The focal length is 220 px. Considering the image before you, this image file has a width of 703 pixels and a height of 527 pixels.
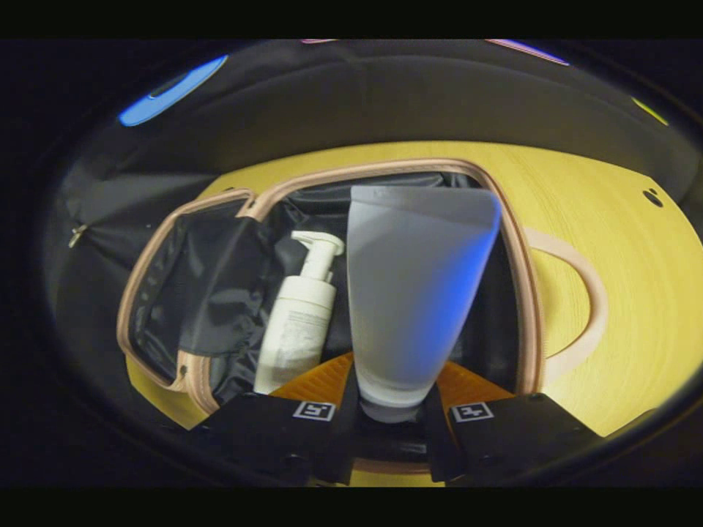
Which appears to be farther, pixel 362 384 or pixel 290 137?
pixel 290 137

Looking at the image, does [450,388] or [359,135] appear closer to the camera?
[450,388]

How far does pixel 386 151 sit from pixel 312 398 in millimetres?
382

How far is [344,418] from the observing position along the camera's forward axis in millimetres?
63

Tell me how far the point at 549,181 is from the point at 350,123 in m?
0.34

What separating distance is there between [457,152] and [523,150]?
144 mm

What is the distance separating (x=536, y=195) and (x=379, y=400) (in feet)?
1.00

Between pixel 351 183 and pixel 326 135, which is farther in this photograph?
pixel 326 135

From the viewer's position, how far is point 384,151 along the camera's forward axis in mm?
326

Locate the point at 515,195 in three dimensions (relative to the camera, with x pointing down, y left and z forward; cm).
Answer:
(-10.3, -19.6, 20.2)

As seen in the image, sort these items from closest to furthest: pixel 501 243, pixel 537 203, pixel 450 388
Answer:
1. pixel 450 388
2. pixel 501 243
3. pixel 537 203

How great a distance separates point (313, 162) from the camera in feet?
1.20

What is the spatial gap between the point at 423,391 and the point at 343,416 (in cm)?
4.1

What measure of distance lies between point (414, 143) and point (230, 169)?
46.9cm

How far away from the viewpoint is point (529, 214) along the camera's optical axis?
0.18 m

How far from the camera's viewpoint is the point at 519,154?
242 mm

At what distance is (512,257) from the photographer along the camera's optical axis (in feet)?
0.38

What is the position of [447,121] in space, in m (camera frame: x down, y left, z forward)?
(-0.273, -0.140, 0.256)

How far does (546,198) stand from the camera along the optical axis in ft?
0.61

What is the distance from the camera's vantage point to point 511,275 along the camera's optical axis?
11.6cm

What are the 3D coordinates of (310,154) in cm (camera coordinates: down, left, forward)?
(-25.4, 9.4, 39.4)

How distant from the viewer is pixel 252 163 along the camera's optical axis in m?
0.46

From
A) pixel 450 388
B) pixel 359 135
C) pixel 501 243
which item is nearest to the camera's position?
pixel 450 388
